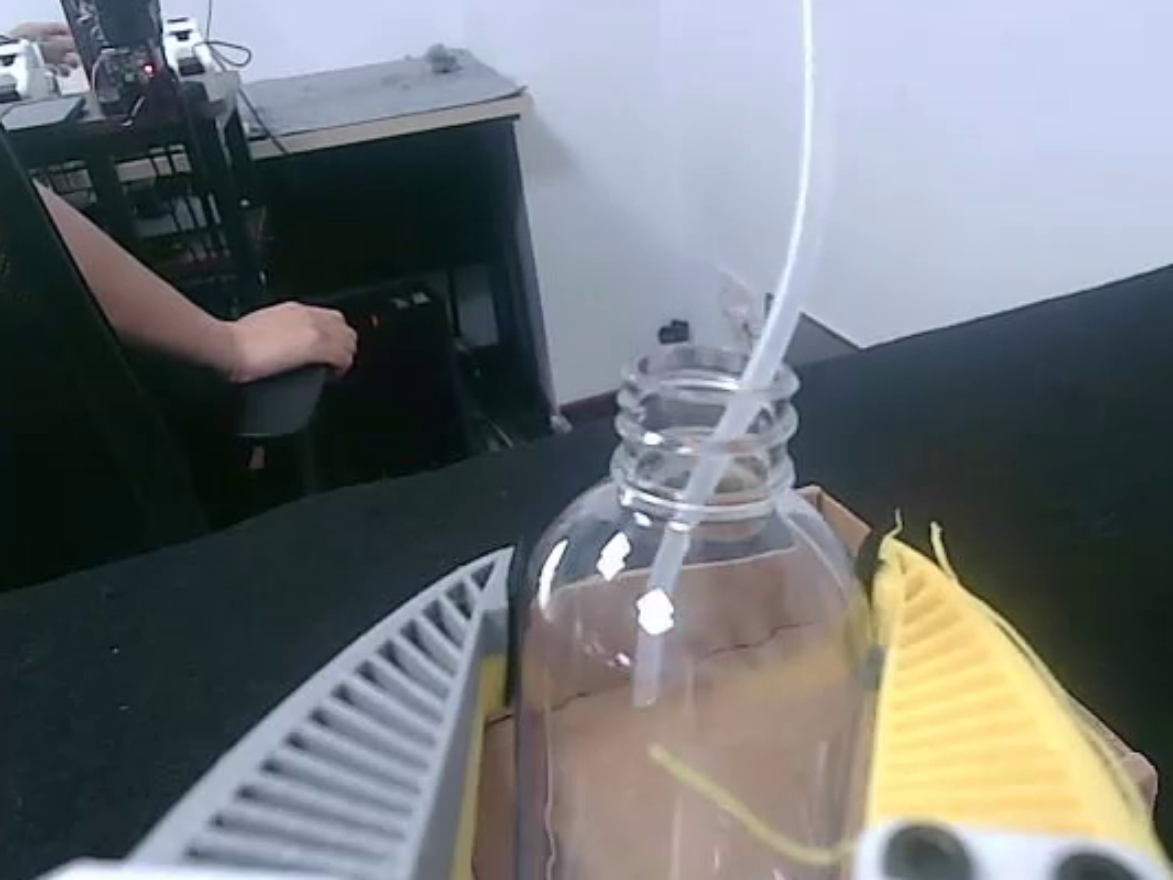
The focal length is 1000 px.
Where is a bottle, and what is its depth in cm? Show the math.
Position in the image: (689, 788)
Endpoints: (520, 635), (865, 635)
Size in the image = 865 - 520 = 345 px
Actual size ≈ 3.9 cm
Distance = focal length * actual size / size in the image = 1000 * 3.9 / 345 = 11.3 cm
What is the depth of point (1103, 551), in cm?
40.6
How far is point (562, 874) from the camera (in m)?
0.113
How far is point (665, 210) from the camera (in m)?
1.676
